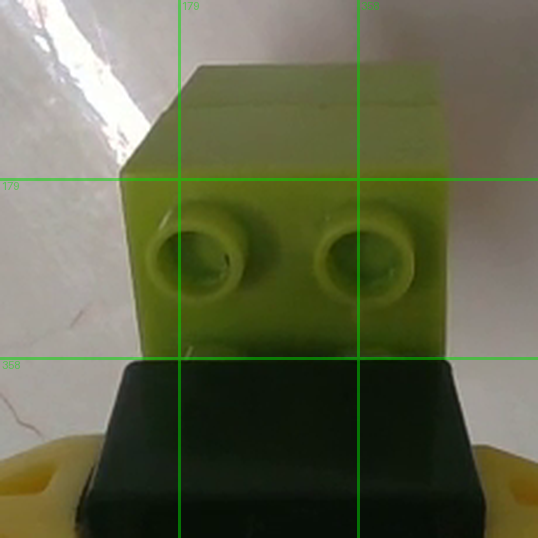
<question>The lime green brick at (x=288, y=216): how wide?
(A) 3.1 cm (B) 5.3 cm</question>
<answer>A</answer>
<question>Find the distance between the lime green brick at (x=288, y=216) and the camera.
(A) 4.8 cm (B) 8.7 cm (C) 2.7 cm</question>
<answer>B</answer>
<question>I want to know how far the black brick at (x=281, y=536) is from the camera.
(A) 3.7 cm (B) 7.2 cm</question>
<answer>B</answer>
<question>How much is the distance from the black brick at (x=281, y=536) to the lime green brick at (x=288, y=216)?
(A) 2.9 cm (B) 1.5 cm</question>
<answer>A</answer>
